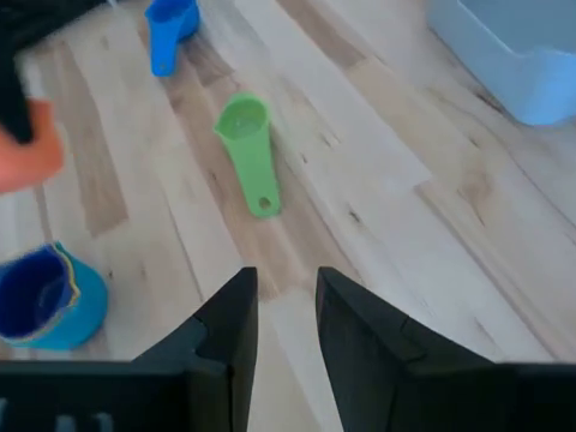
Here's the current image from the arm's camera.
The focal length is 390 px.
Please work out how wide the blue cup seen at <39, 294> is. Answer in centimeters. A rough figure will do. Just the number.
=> 10
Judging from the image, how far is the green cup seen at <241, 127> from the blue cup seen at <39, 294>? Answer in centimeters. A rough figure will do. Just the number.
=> 25
